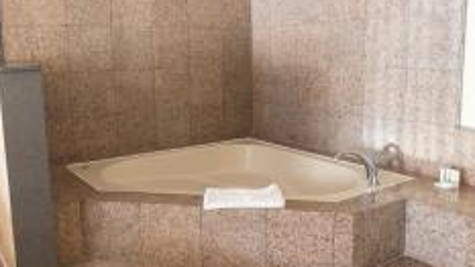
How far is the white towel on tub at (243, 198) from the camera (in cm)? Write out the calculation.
Endpoints: (202, 197), (284, 196)
Physical size ≈ 35.5 cm
Size in pixels = √((284 − 202)² + (197 − 196)²) = 82 px
Focal length ≈ 480 px
Distance from the camera = focal length × physical size ÷ size in pixels = 480 × 35.5 ÷ 82 = 207.8 cm
